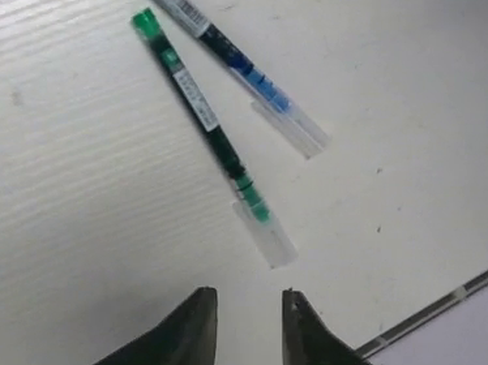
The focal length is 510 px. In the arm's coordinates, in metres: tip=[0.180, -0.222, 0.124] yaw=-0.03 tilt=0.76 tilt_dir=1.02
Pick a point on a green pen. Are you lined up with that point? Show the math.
Green pen: pixel (260, 219)
Spot straight below the gripper: (157, 227)
Gap right in the image ≈ 0.053 m
Gap up in the image ≈ 0.000 m
Image right, in the arm's axes = (cos(yaw), sin(yaw)) = (cos(-0.03), sin(-0.03)) = (1.000, -0.030)
Image up, in the arm's axes = (-sin(yaw), cos(yaw)) = (0.030, 1.000)
Move = gap right × image right + gap up × image up = 0.053 × (1.000, -0.030) + 0.000 × (0.030, 1.000) = (0.053, -0.002) m
Target = tip + move = (0.180, -0.222) + (0.053, -0.002) = (0.233, -0.224) m
Length of the move = √(0.053² + (-0.002)²) = 0.053 m
Lined up (within 0.02 m)? 0.053 ≥ 0.02, so no
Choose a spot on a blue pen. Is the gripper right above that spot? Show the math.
Blue pen: pixel (278, 107)
Spot straight below the gripper: (157, 227)
Gap right in the image ≈ 0.062 m
Gap up in the image ≈ 0.057 m
Image right, in the arm's axes = (cos(yaw), sin(yaw)) = (cos(-0.03), sin(-0.03)) = (1.000, -0.030)
Image up, in the arm's axes = (-sin(yaw), cos(yaw)) = (0.030, 1.000)
Move = gap right × image right + gap up × image up = 0.062 × (1.000, -0.030) + 0.057 × (0.030, 1.000) = (0.064, 0.055) m
Target = tip + move = (0.180, -0.222) + (0.064, 0.055) = (0.244, -0.167) m
Length of the move = √(0.064² + 0.055²) = 0.084 m
Lined up (within 0.02 m)? 0.084 ≥ 0.02, so no
